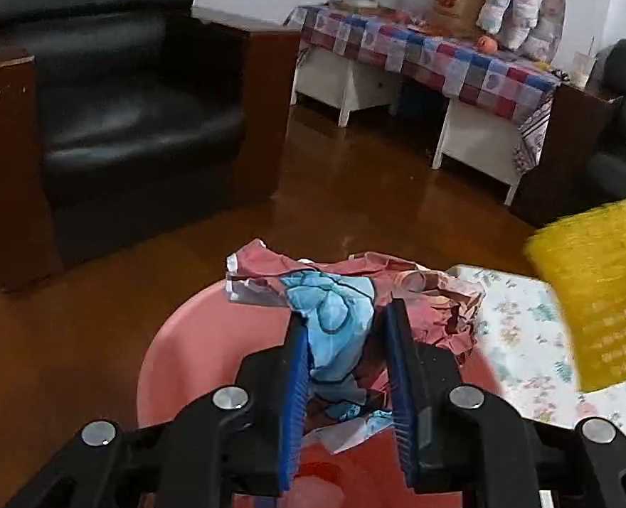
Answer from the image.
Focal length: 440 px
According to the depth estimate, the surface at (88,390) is 0.75 m from the camera.
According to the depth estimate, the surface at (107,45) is 1.11 m from the camera.
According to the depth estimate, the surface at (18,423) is 0.65 m from the camera.
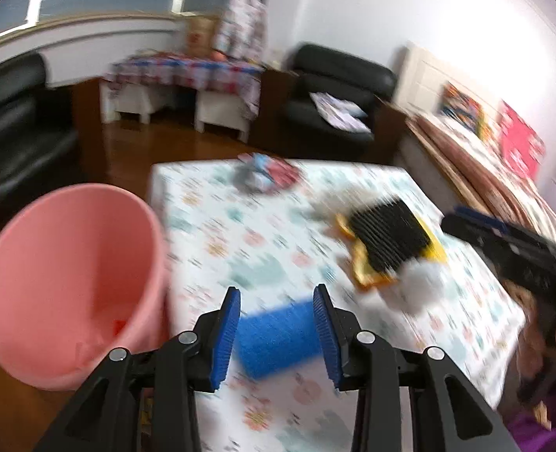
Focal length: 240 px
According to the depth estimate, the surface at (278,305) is 0.21 m from the camera.
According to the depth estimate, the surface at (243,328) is 0.18 m from the camera.
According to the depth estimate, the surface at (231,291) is 0.12 m from the camera.
